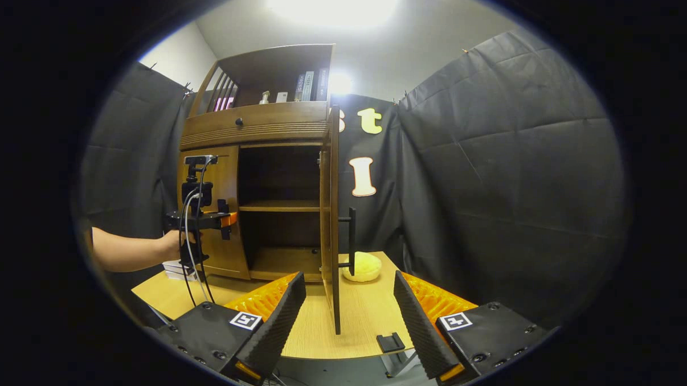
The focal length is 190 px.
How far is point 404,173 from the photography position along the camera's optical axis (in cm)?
119.9

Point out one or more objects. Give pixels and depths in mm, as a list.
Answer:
- table (362, 324): 424 mm
- shoe cabinet (259, 131): 515 mm

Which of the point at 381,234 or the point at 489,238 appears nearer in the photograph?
the point at 489,238

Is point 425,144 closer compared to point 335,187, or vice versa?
point 335,187

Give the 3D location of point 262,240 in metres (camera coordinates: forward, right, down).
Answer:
(0.891, -0.440, 0.286)

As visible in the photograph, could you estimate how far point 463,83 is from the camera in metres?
0.610

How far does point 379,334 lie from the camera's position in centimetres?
36.9

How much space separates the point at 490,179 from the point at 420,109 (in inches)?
30.41

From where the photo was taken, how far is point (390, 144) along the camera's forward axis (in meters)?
1.422

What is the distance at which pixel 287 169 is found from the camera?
2.873ft

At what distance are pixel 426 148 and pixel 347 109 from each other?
2.845ft

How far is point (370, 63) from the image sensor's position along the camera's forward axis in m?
1.528

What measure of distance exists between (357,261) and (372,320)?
297mm

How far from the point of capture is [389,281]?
0.676 metres

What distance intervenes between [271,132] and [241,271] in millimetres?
548

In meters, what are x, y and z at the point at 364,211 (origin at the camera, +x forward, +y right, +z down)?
(1.344, 0.153, 0.155)

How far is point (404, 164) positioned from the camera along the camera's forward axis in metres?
1.210

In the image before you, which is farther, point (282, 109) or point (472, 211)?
point (472, 211)
